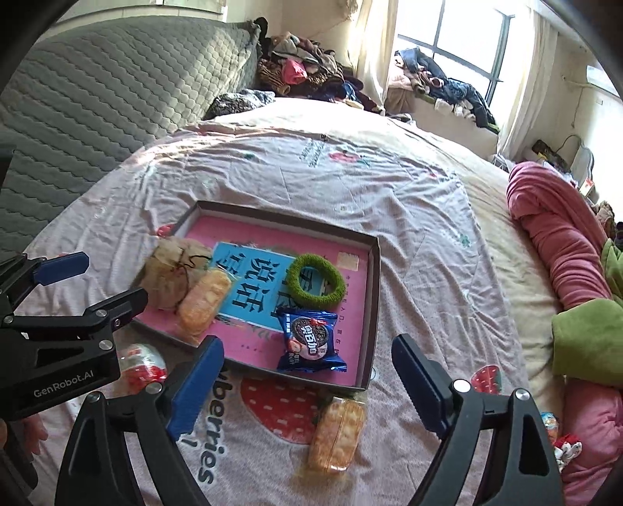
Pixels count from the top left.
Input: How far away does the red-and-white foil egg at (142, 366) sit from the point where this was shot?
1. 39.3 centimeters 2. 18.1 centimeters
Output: 2.
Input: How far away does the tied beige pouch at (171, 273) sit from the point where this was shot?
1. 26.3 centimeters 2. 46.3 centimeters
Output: 1.
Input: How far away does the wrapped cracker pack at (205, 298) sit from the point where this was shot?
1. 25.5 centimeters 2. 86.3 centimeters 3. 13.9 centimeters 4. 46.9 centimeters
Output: 1.
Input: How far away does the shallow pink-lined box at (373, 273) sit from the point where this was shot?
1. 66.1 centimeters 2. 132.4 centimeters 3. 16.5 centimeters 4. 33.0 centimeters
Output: 4.
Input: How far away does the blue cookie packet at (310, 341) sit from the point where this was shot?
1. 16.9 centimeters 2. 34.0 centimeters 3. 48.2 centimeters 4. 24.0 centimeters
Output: 4.
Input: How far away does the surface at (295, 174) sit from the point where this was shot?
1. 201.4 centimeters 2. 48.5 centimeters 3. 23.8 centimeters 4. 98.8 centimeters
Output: 2.
